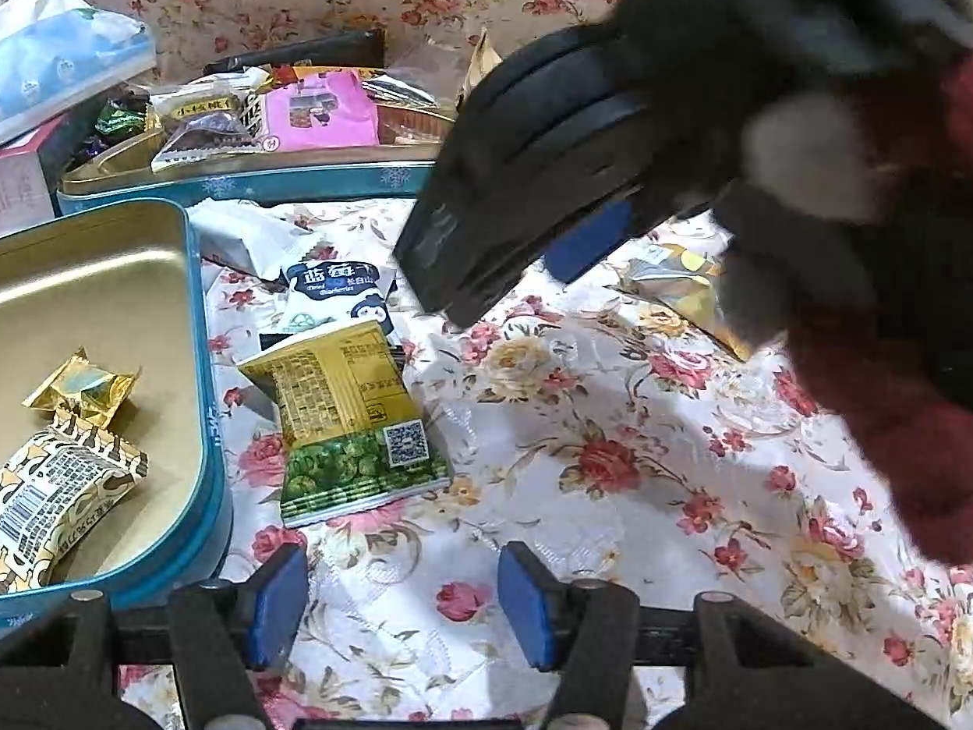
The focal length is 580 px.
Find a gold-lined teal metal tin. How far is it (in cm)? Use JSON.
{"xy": [12, 321], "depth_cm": 23.6}
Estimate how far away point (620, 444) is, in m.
0.19
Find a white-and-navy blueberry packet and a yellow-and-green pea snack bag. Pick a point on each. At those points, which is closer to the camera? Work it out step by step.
White-and-navy blueberry packet: at (333, 289), depth ≈ 21.5 cm
Yellow-and-green pea snack bag: at (352, 427), depth ≈ 17.6 cm
Compare the depths: 17.6 < 21.5
Closer: yellow-and-green pea snack bag
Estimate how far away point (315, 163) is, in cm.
29.4
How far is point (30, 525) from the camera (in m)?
0.14
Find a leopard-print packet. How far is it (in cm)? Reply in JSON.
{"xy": [48, 497], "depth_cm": 15.2}
